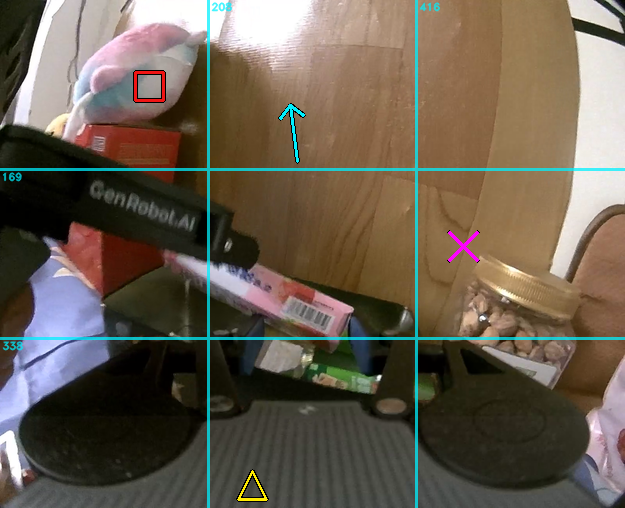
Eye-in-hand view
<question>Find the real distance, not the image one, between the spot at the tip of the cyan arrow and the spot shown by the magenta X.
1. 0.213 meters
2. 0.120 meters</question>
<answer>1</answer>
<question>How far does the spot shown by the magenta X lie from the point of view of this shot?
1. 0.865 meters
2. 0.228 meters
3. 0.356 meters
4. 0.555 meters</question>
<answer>2</answer>
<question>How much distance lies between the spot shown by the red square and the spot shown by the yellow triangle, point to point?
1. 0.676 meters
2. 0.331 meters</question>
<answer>2</answer>
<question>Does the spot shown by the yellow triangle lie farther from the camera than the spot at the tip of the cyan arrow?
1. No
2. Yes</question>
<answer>1</answer>
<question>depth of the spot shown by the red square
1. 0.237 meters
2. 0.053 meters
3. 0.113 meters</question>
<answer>1</answer>
